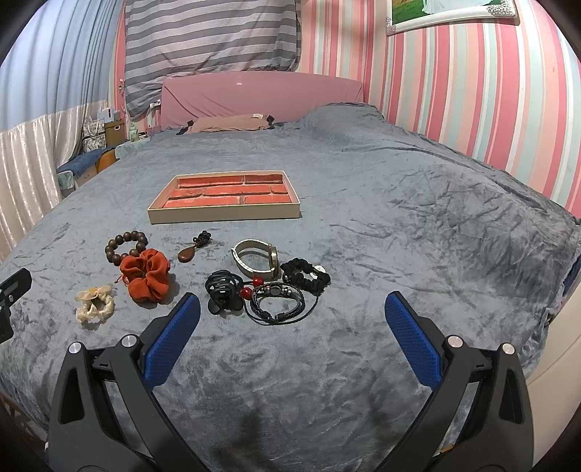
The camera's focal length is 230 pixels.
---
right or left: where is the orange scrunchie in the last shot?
Left
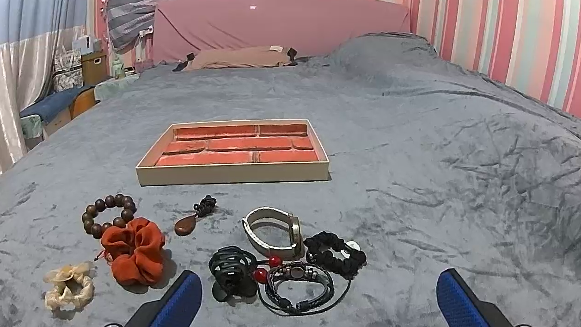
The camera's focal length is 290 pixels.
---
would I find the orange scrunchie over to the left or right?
Left
